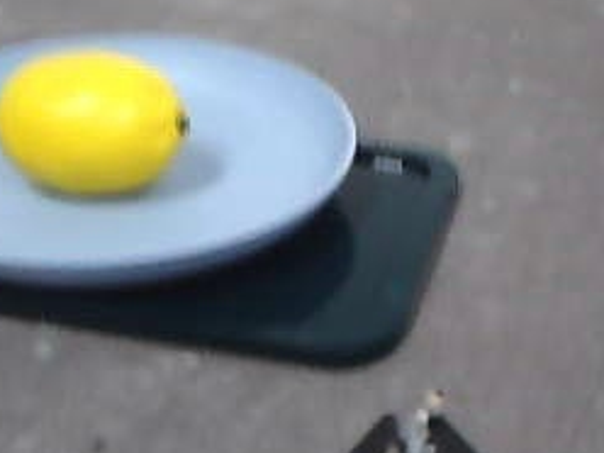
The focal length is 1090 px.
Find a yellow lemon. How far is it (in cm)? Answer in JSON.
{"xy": [93, 120], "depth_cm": 41.4}
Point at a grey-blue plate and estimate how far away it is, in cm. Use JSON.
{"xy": [259, 171], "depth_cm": 46.7}
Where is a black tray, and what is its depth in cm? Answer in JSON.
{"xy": [347, 288], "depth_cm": 40.8}
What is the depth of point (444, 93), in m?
0.583
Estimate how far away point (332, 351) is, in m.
0.373
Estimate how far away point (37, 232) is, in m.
0.422
